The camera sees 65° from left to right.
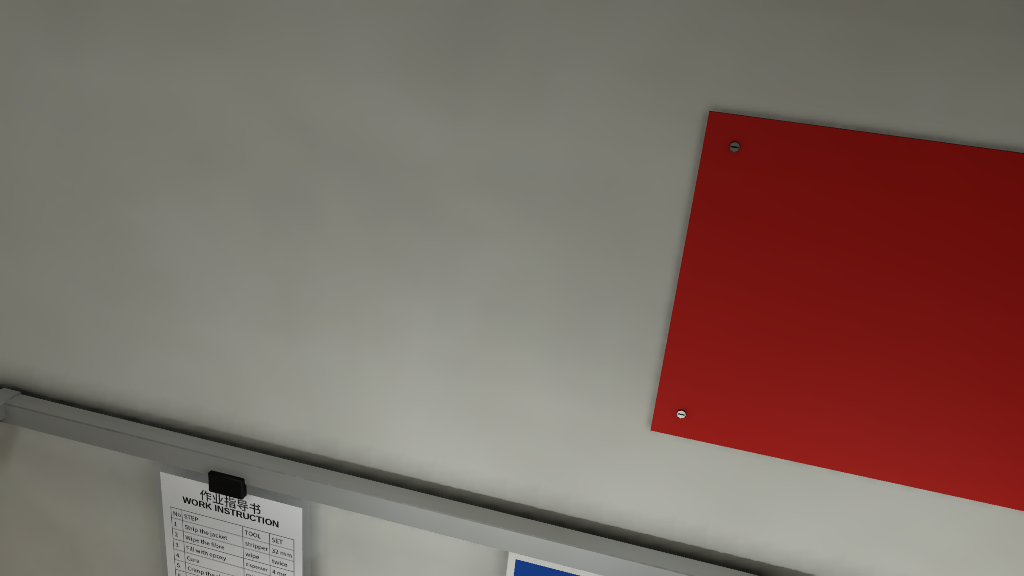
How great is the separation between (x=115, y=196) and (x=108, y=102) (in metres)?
0.115

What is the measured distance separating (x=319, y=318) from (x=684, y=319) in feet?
1.430

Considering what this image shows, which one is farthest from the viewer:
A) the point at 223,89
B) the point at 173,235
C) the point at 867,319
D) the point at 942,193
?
the point at 173,235

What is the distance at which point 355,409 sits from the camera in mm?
1020

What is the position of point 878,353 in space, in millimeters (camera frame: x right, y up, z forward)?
(372, -67, 824)

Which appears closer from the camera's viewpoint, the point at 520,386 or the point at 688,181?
the point at 688,181

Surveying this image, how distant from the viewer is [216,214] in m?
0.975

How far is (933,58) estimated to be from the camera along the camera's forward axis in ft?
2.383

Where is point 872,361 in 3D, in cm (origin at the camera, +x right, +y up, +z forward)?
(36.8, -7.5, 82.8)

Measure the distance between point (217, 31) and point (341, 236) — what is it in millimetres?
261

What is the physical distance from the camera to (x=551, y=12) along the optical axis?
79.7 cm

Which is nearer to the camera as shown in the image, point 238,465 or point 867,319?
point 867,319

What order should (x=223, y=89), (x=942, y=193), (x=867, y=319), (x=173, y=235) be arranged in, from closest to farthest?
(x=942, y=193) → (x=867, y=319) → (x=223, y=89) → (x=173, y=235)

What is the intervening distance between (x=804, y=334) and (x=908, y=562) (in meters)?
0.297

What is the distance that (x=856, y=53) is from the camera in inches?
29.16

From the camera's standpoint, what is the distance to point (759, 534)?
3.065 feet

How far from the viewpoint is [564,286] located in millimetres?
892

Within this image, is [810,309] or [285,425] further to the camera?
[285,425]

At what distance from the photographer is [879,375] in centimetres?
83.2

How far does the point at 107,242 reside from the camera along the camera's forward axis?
1030mm

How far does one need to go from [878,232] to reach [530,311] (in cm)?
36.6

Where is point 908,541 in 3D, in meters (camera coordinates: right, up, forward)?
(0.435, -0.278, 0.890)

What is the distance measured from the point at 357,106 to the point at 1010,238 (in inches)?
26.07
